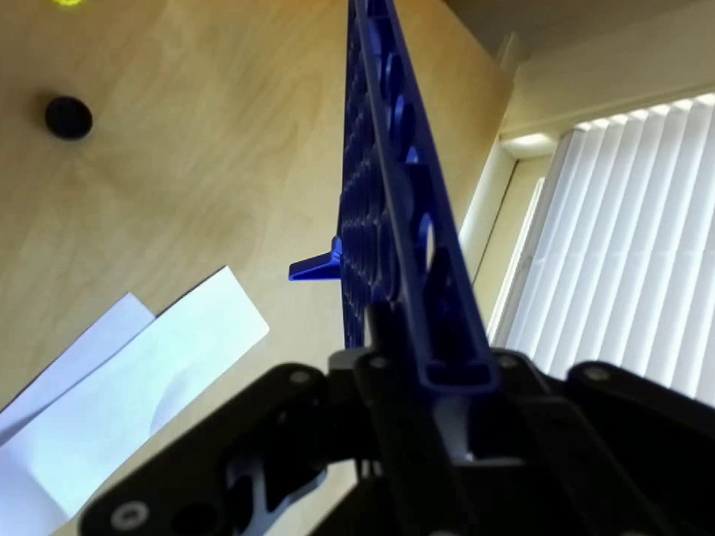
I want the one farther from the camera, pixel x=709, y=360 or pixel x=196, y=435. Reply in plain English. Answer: Pixel x=709, y=360 is the farther one.
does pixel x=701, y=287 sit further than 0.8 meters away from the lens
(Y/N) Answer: N
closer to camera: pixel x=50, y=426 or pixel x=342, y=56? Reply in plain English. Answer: I'd say pixel x=50, y=426.
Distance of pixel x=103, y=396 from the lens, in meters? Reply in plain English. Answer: Around 0.408 meters.
